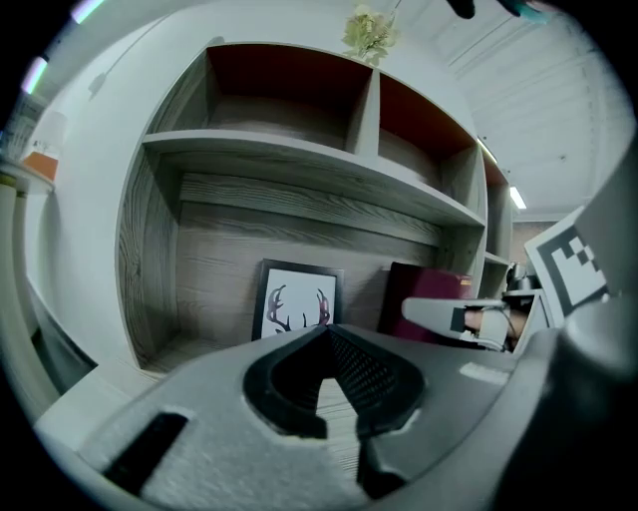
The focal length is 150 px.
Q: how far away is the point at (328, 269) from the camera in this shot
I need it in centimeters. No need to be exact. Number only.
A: 28
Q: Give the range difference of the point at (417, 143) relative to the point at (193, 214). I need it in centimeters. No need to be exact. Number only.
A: 8
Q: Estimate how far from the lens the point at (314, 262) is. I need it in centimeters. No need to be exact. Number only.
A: 29
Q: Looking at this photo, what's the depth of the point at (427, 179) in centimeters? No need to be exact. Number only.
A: 33
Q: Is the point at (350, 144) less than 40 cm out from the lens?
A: Yes.
